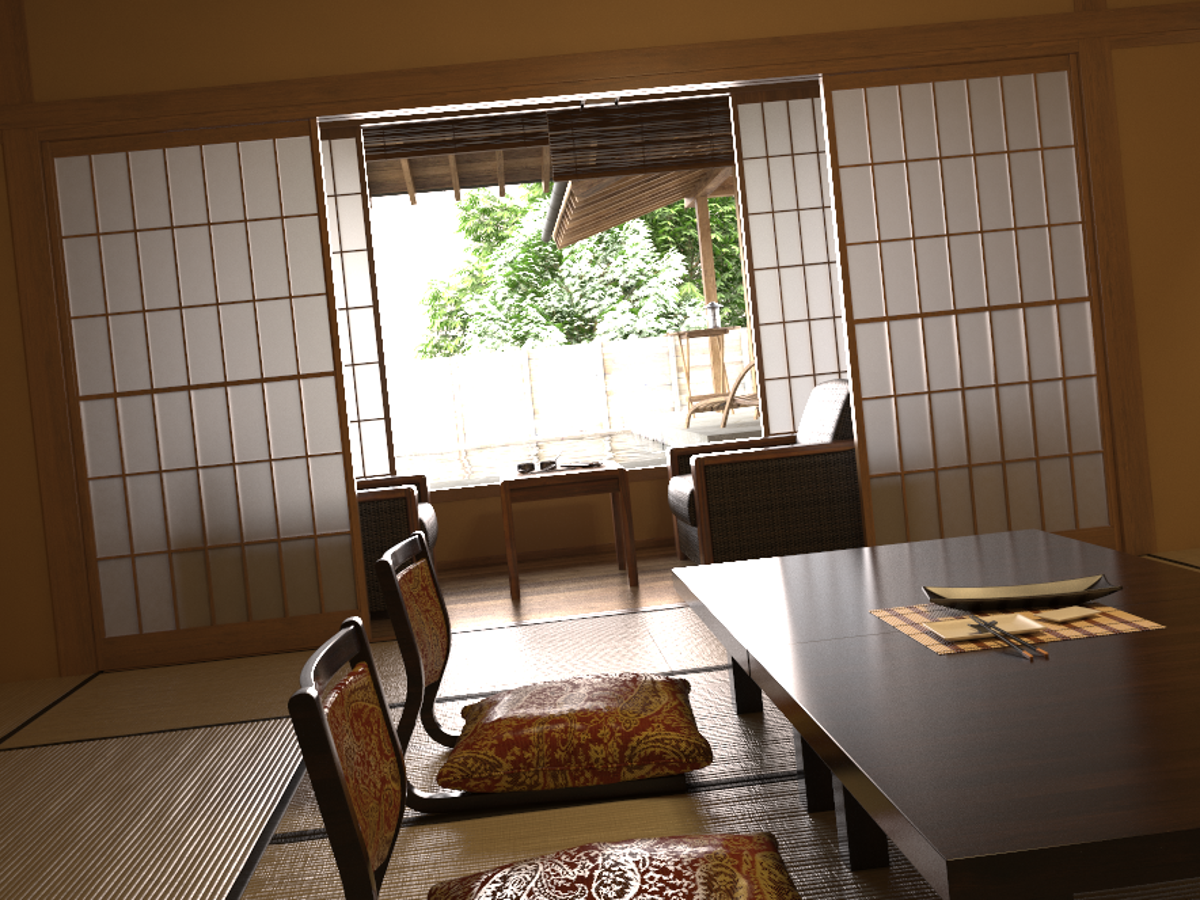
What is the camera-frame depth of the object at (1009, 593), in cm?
232.8
